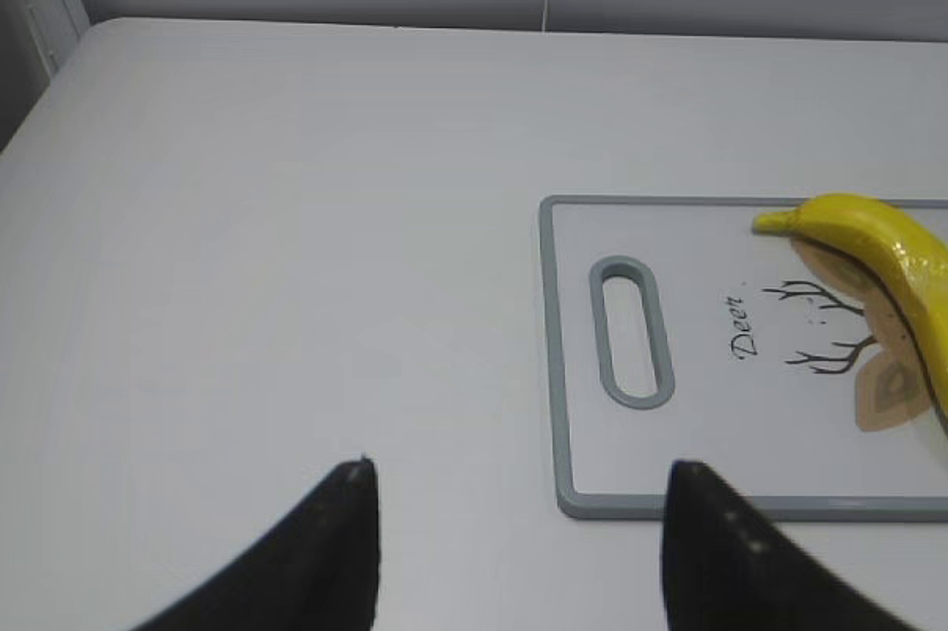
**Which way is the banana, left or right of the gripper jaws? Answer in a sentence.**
To bring the tool in line with the banana, nudge it right.

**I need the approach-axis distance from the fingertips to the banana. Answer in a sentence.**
Moving straight along its axis, the tool tip reaches the level of the banana after 32.3 centimeters.

